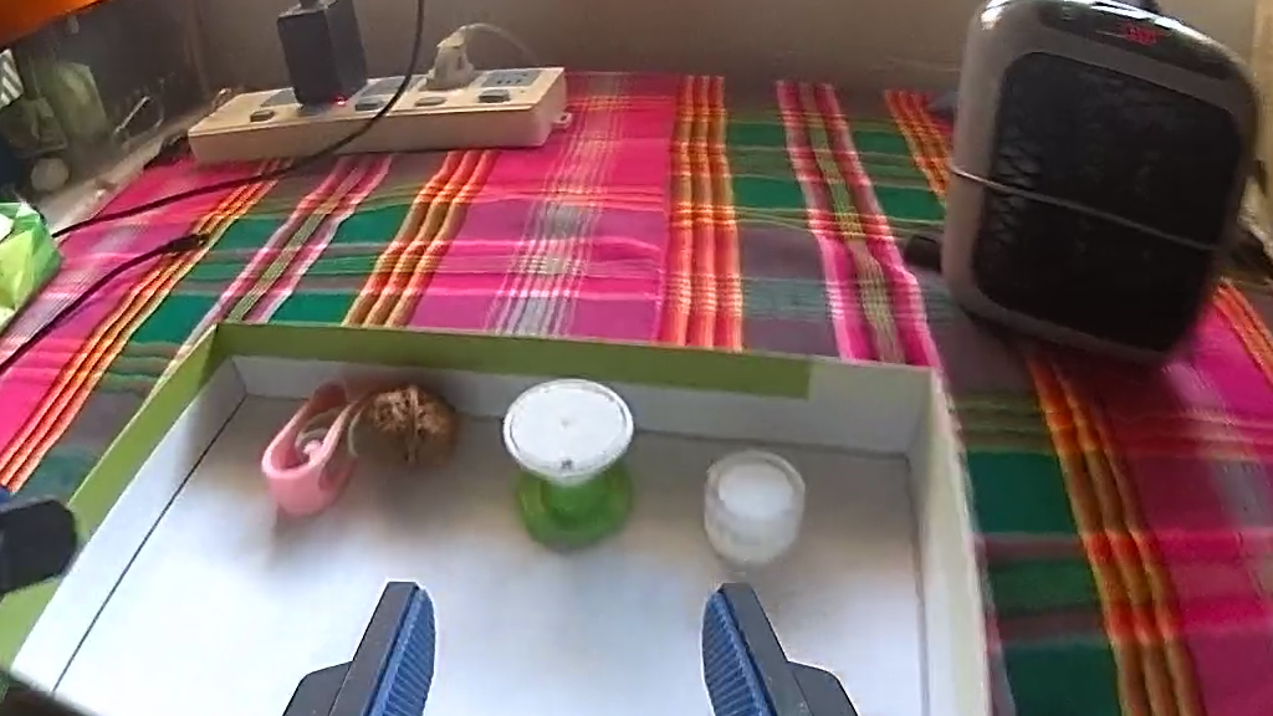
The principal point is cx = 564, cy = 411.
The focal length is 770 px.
Query: Using a camera-centered coordinate system with x right, y up, z backward, where is the grey mini heater, in cm?
Result: (17.9, 9.3, -19.5)
Query: What is the position of the pink clip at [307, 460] in cm, measured from the camera along the axes x right, y up, z backward?
Result: (-7.9, -1.6, -22.8)
Query: Assuming the axes x right, y up, z backward, what is the location of the spool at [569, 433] in cm relative to the camera?
Result: (0.2, -0.6, -19.9)
